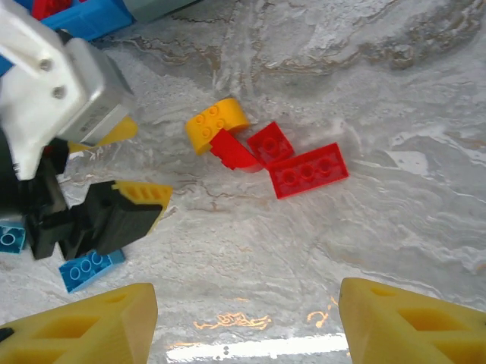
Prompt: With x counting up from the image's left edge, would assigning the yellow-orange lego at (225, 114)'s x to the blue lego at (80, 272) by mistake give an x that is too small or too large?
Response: too large

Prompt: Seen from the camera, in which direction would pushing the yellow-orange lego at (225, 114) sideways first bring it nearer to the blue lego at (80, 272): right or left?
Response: left

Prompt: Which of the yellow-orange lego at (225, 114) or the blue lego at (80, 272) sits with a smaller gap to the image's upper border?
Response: the yellow-orange lego

